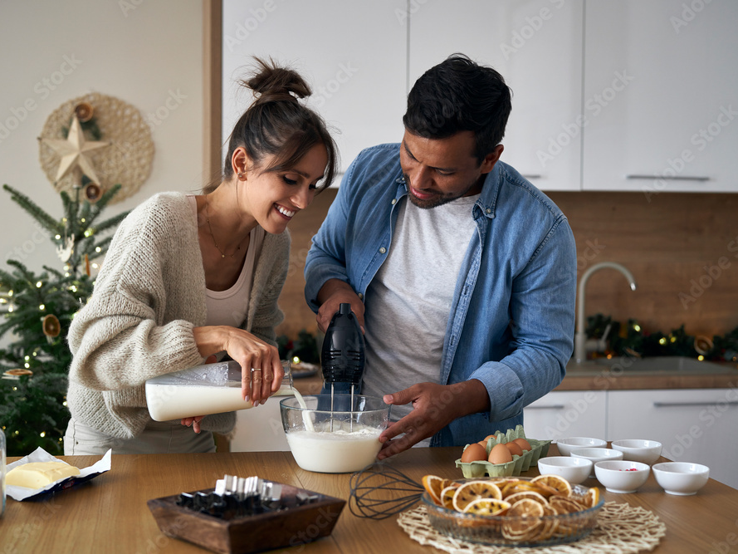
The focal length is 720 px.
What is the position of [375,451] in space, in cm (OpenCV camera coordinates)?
(1, 30, 125)

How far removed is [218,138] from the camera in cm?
266

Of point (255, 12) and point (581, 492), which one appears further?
point (255, 12)

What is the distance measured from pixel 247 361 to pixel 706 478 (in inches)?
30.3

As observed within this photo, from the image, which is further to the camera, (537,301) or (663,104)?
(663,104)

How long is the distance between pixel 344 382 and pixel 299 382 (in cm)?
115

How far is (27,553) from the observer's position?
876 millimetres

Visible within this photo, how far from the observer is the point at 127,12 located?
3.01 m

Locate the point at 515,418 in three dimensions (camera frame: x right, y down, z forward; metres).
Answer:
(0.34, 0.32, 1.66)

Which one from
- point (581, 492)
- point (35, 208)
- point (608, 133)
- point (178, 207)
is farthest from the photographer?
point (608, 133)

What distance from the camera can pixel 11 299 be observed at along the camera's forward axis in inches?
91.9

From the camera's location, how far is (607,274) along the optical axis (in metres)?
3.22

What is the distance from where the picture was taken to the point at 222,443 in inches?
97.2

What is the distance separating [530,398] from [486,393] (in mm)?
121

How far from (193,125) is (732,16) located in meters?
2.23

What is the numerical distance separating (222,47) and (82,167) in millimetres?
849

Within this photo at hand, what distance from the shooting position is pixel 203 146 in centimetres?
287

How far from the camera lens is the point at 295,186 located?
147cm

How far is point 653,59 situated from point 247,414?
6.69ft

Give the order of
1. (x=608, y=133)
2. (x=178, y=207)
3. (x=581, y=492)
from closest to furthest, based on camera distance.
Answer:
(x=581, y=492), (x=178, y=207), (x=608, y=133)

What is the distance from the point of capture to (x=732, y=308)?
3302 mm

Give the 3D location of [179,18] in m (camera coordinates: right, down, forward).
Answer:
(-0.81, -1.10, 3.04)

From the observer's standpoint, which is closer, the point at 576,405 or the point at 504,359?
the point at 504,359
